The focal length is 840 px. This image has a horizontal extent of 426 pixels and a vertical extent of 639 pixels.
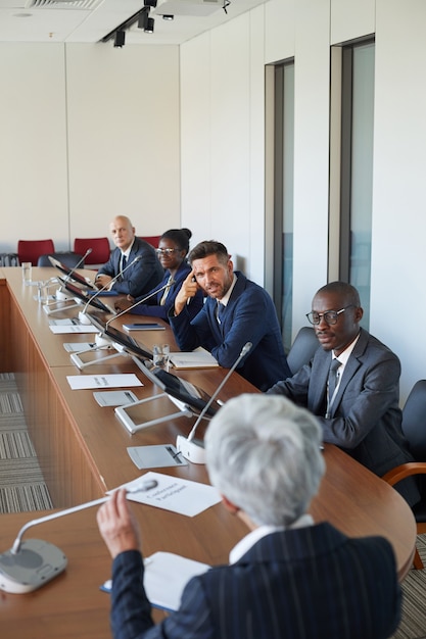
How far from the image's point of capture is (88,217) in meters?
10.3

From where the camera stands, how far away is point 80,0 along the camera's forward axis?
7.14m

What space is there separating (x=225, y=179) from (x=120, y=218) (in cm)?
263

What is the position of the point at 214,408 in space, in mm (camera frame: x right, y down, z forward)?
(4, 321, 3018)

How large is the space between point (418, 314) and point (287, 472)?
422 centimetres

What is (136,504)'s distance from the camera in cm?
231

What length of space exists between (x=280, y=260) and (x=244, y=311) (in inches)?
155

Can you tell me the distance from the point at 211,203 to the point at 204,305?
16.2ft

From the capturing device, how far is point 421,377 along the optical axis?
208 inches

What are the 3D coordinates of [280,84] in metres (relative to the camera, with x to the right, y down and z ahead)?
(0.62, -2.17, 7.77)

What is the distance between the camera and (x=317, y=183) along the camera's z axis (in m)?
6.73

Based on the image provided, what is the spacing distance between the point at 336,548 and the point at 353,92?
5492mm

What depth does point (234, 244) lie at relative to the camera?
869cm

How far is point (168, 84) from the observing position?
33.9 feet

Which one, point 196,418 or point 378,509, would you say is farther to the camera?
point 196,418

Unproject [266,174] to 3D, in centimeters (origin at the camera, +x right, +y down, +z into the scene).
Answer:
(50, -136, 789)

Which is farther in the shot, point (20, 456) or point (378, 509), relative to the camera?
point (20, 456)

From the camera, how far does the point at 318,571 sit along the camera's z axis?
1.34 m

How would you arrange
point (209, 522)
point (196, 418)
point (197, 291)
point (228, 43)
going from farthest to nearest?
point (228, 43)
point (197, 291)
point (196, 418)
point (209, 522)

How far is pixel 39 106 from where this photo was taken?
9.99 meters

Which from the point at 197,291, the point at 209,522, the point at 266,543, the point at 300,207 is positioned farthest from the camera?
the point at 300,207

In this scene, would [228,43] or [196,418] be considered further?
[228,43]

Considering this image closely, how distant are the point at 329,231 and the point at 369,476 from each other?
424cm
